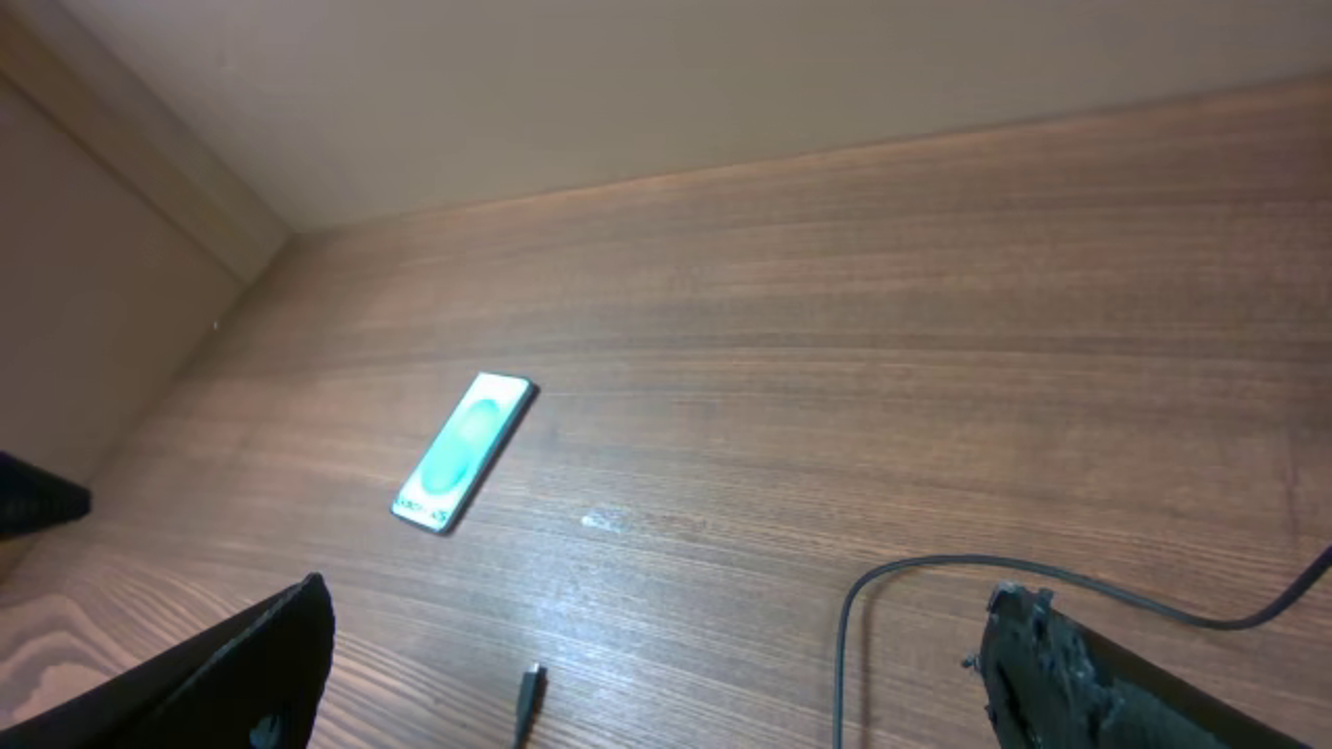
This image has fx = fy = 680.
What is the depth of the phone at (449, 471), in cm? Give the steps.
Real size ≈ 14.1 cm
Opposite edges: (417, 523), (510, 377)
Size in the image = √((510 - 417)² + (523 - 377)²) = 173 px
Depth = focal length · real size / size in the image = 680 · 14.1 / 173 = 55.4 cm
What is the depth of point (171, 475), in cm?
73.3
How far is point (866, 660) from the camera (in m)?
0.345
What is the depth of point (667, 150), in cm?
66.8
